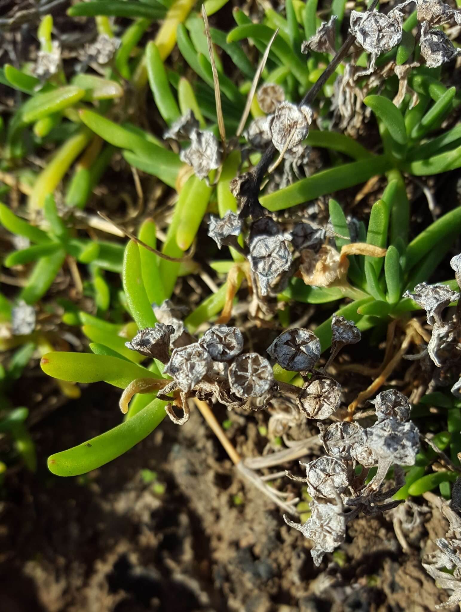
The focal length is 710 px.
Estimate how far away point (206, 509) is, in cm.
13.7
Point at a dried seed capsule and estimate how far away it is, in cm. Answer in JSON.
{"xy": [322, 528], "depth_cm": 8.3}
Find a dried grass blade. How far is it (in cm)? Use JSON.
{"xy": [215, 79], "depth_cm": 10.7}
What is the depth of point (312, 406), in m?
0.09
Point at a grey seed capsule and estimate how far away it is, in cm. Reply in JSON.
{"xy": [295, 349], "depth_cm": 8.9}
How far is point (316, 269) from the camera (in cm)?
10.4
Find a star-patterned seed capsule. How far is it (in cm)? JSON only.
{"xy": [268, 252], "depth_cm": 9.8}
